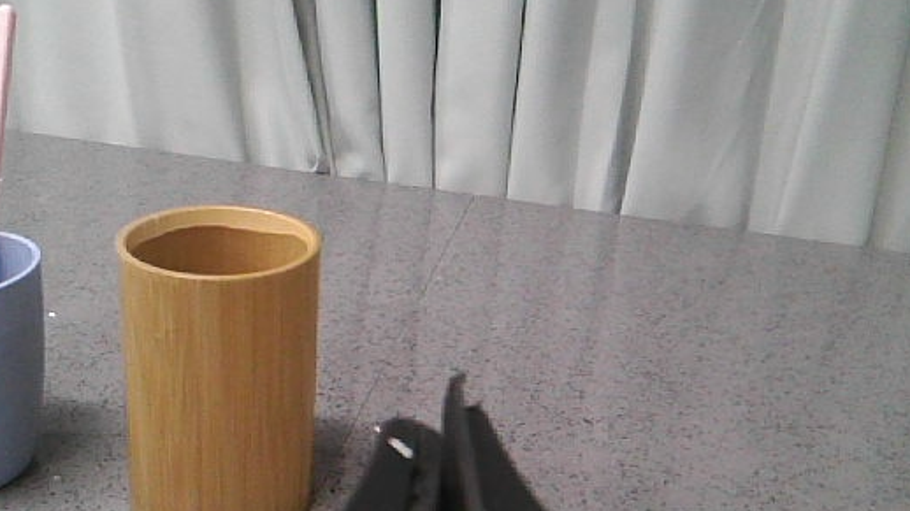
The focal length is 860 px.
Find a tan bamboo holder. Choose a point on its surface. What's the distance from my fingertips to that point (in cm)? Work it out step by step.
Where the fingertips would meet: pixel (443, 482), depth ≈ 11.7 cm
Tan bamboo holder: pixel (218, 278), depth ≈ 32.4 cm
Ahead = object depth − fingertip depth = 32.4 − 11.7 = 20.7 cm
Right of the fingertips ≈ -7.9 cm
Down from the fingertips ≈ -1.9 cm
Straight-line distance = √(ahead² + right² + down²) = √(20.7² + (-7.9)² + (-1.9)²) = 22.2 cm
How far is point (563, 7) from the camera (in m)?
0.75
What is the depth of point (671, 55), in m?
0.75
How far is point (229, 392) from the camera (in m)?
0.34
